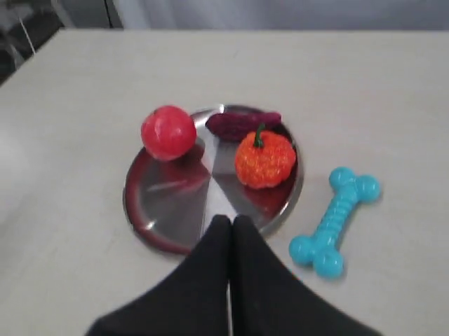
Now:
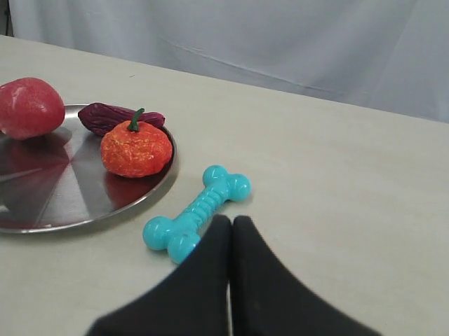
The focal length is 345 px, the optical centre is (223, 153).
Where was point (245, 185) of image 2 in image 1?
[373, 186]
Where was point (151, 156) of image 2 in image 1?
[279, 170]
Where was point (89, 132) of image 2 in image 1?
[217, 138]
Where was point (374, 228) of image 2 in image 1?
out of view
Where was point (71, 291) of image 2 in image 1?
hidden
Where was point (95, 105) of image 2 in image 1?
[219, 116]
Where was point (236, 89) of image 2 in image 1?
[345, 48]
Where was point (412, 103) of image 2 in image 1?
out of view
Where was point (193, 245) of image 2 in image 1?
[335, 262]
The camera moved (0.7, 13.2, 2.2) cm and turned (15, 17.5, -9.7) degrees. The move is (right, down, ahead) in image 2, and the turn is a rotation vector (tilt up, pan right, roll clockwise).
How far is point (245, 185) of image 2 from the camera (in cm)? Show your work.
In image 1: (373, 186)
Lens distortion: small
Corrected for the turn = (373, 186) rotated by (-15, -17.5, 9.7) degrees = (250, 292)
Parallax in y = 292 - 185 = 107 px
Pixels from centre = 292 - 153 = 139 px
Depth = (focal length · move down - pixels from centre · move ahead) / parallax = (345 · 13.2 - 139 · 2.2) / 107 = (4554 - 305.8) / 107 = 4248.2 / 107 = 39.7 cm
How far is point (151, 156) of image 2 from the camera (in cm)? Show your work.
In image 1: (279, 170)
Lens distortion: small
Corrected for the turn = (279, 170) rotated by (-15, -17.5, 9.7) degrees = (161, 265)
Parallax in y = 265 - 156 = 109 px
Pixels from centre = 265 - 153 = 112 px
Depth = (focal length · move down - pixels from centre · move ahead) / parallax = (345 · 13.2 - 112 · 2.2) / 109 = (4554 - 246.4) / 109 = 4307.6 / 109 = 39.5 cm
